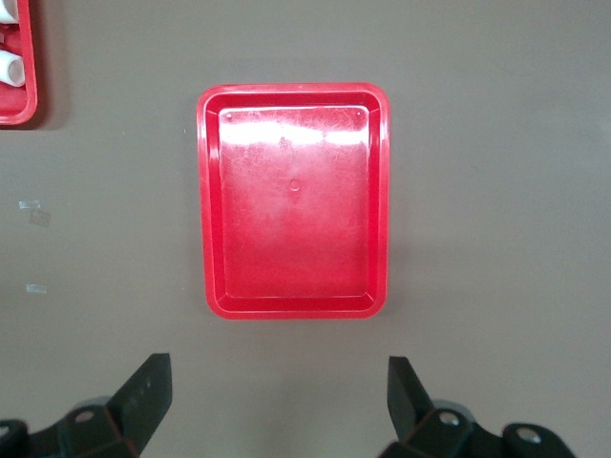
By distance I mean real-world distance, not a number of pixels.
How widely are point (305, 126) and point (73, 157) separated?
1.145ft

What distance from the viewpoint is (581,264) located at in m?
0.56

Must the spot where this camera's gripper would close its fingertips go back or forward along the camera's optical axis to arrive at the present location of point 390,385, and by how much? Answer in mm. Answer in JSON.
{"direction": "back", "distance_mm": 20}

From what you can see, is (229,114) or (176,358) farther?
(176,358)

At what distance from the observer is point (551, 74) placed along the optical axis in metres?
0.52

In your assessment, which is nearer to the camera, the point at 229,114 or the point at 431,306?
the point at 229,114

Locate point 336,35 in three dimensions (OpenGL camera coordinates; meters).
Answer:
(0.040, 0.274, -0.516)

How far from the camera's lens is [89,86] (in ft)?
1.74

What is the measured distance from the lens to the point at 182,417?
1.980ft

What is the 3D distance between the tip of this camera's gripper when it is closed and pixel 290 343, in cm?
43.5

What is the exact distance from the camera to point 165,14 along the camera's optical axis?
20.24 inches

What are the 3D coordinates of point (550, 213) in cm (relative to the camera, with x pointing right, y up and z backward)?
(36.3, 2.6, -54.9)

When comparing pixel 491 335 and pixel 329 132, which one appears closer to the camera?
pixel 329 132

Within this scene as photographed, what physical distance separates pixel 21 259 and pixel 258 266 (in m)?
0.37

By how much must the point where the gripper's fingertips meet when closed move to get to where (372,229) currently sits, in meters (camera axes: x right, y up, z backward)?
(0.107, 0.061, -0.383)

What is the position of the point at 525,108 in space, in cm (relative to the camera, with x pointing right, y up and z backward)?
(31.3, 17.6, -52.7)

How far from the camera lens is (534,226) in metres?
0.55

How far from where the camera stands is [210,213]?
1.720ft

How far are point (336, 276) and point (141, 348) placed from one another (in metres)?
0.33

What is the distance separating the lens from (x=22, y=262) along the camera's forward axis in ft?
1.86

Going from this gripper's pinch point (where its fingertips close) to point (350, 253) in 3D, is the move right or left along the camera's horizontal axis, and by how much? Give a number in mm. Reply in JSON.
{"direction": "right", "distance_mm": 76}

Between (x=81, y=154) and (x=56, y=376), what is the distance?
0.36 m

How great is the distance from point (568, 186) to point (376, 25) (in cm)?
36.7

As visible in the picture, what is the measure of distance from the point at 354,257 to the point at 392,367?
42.6cm

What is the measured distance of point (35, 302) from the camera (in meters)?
0.58
